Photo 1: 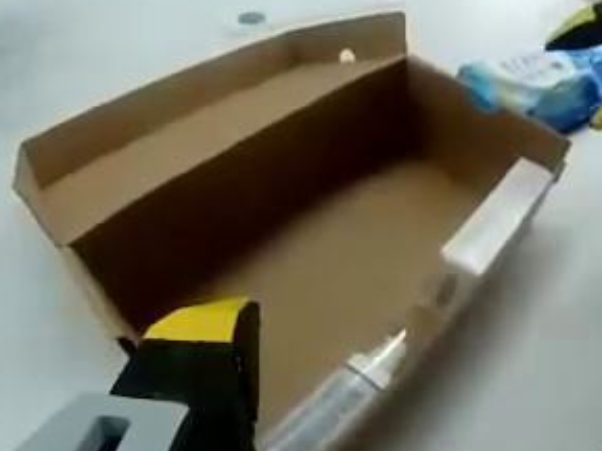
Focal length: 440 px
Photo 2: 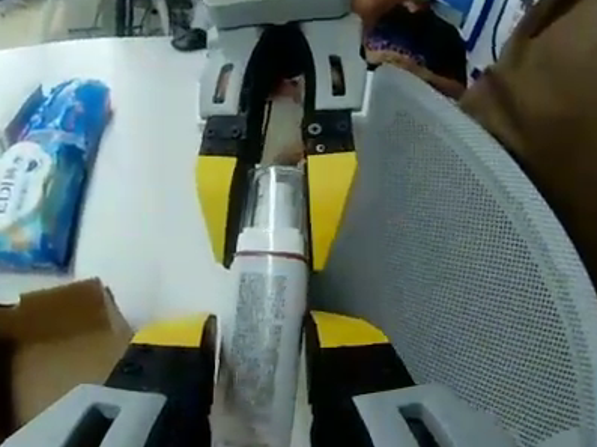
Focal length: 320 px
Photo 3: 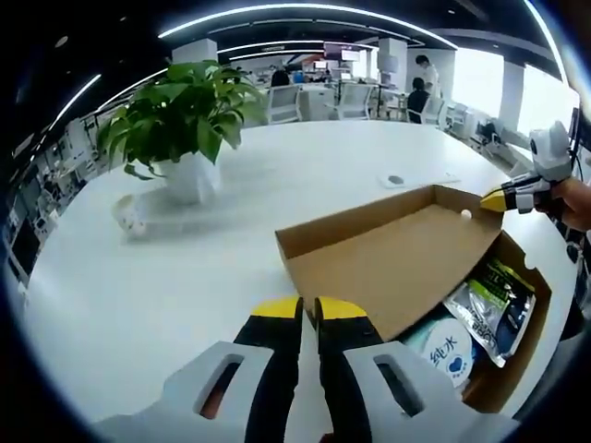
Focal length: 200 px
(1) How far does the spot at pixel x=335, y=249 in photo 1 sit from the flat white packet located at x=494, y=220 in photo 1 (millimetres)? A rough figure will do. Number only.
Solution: 113
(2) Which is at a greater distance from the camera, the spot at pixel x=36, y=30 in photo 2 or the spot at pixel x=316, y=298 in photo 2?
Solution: spot at pixel x=36, y=30 in photo 2
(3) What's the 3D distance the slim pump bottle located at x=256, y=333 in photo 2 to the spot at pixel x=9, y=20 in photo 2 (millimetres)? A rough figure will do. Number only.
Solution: 4181
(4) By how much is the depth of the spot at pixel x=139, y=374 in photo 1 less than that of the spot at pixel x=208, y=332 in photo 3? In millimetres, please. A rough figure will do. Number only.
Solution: 105
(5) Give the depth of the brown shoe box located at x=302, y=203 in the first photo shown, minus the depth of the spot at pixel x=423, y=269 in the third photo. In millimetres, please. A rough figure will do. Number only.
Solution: 159
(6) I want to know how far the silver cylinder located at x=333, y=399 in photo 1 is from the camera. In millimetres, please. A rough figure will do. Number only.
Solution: 222
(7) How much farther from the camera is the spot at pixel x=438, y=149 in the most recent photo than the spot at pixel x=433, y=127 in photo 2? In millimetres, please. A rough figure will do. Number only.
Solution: 374
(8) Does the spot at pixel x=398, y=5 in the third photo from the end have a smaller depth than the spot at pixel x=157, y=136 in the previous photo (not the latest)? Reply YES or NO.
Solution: NO.
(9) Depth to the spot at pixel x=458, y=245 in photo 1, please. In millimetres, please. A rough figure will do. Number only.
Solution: 243
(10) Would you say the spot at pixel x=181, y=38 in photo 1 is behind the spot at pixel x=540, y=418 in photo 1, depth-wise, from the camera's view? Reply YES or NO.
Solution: YES.
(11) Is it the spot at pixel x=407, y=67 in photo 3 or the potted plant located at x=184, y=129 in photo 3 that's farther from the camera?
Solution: spot at pixel x=407, y=67 in photo 3
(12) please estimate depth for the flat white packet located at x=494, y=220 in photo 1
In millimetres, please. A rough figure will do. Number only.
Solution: 254
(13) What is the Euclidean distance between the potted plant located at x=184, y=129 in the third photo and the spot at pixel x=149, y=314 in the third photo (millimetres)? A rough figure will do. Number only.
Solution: 308
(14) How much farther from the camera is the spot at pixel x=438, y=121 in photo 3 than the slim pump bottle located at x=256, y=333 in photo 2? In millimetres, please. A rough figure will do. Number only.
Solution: 2280
